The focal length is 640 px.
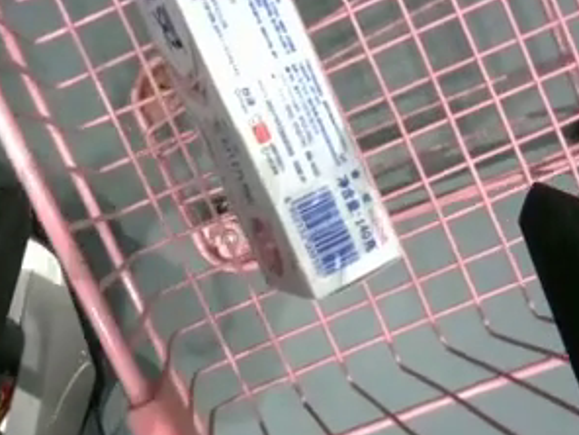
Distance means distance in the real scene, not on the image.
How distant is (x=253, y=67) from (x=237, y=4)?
0.026 m

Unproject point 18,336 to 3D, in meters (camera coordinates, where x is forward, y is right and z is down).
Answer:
(0.672, -0.299, 0.130)

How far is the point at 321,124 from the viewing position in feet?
0.884

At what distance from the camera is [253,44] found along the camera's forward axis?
0.867 ft

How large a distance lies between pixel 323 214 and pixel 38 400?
530mm

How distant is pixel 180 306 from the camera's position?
882 mm

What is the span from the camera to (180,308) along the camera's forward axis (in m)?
0.883

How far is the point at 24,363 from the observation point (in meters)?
0.658

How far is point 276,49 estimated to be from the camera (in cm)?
26.7

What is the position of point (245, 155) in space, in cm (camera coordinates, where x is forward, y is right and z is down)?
(26.6, -2.0, -2.5)

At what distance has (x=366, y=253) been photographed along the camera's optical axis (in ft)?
0.869

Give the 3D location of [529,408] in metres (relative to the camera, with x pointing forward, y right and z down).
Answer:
(0.955, 0.332, 0.272)

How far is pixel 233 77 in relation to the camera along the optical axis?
261 mm

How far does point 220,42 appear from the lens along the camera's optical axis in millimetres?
260
